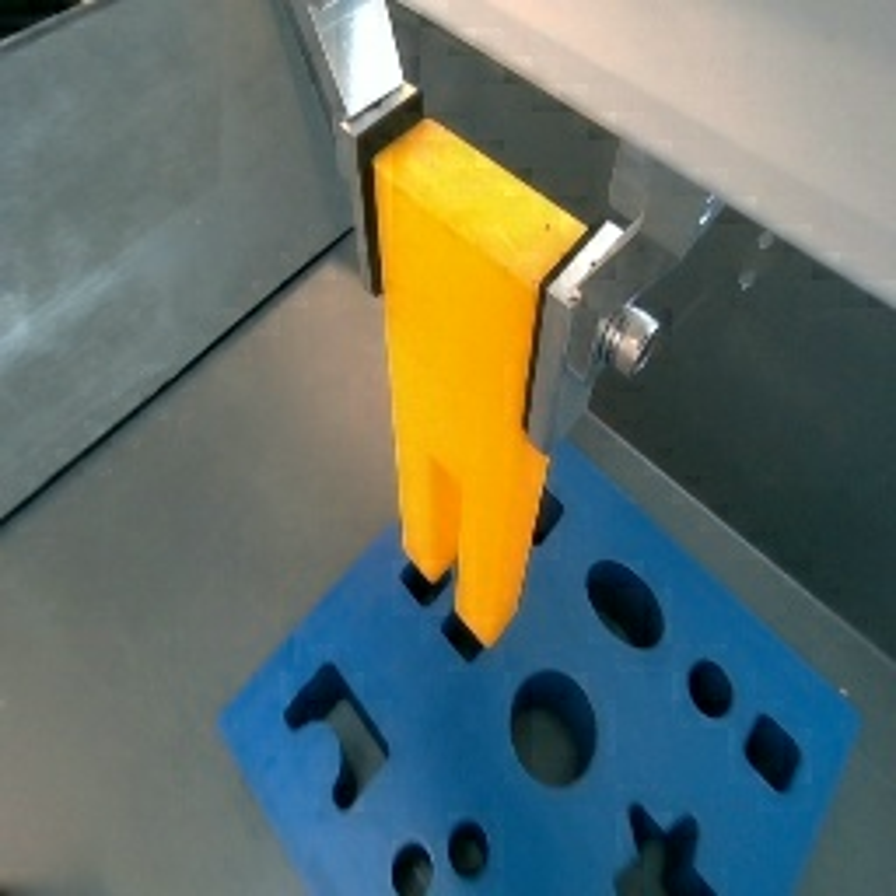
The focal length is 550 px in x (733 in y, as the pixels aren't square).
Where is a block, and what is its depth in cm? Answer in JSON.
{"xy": [467, 407], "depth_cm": 14.8}
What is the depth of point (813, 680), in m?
0.274
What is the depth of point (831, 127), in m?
0.060
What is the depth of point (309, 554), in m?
0.367
